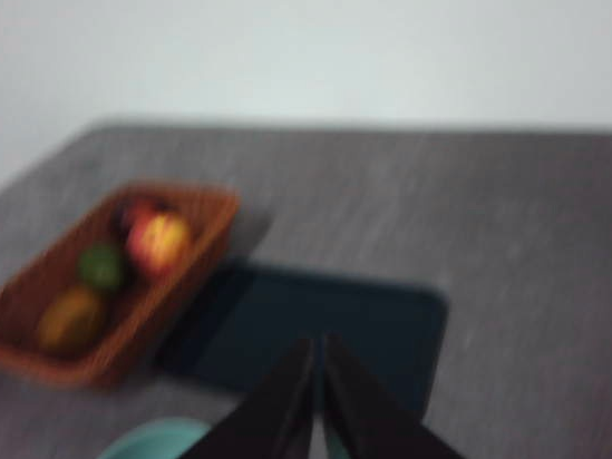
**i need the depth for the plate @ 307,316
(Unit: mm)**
520 mm

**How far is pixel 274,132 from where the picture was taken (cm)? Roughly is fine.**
86 cm

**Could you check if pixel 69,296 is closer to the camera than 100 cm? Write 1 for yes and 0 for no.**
1

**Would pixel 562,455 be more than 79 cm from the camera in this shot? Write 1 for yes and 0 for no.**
0

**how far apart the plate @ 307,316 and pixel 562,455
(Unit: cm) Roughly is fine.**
25 cm

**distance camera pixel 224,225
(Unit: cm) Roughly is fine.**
57 cm

